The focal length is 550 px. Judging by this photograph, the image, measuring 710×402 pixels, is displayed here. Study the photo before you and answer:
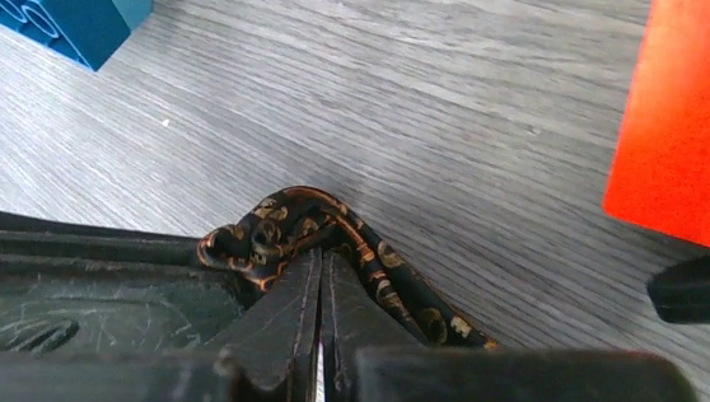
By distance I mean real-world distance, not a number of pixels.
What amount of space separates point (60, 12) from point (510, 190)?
0.137 meters

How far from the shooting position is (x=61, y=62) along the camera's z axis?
237 millimetres

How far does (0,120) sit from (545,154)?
11.71 inches

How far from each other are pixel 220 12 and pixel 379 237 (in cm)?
8.5

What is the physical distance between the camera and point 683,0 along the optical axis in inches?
3.15

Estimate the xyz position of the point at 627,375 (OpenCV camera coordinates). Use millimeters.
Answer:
(17, 11, 34)

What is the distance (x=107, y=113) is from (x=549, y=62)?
0.178m

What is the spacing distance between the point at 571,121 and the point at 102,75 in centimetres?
18.3

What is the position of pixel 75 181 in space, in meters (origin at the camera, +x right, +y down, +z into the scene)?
(-0.131, -0.009, 0.251)

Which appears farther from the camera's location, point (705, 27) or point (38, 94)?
point (38, 94)

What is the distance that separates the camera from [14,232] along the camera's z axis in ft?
0.374

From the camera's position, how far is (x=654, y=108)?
8.7 centimetres

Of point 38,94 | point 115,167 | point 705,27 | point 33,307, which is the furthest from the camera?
point 38,94

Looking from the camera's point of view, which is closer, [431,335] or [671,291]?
[671,291]

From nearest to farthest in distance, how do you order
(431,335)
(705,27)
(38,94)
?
(705,27), (431,335), (38,94)

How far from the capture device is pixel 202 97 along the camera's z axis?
0.588 feet

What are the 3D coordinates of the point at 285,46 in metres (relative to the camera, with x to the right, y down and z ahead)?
(-0.020, -0.043, 0.152)

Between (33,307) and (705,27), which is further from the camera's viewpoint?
(33,307)

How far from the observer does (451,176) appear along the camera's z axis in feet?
0.422

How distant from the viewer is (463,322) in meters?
0.123

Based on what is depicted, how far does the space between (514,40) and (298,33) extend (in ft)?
0.199

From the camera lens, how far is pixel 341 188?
150 mm

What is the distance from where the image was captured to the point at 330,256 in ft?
0.447
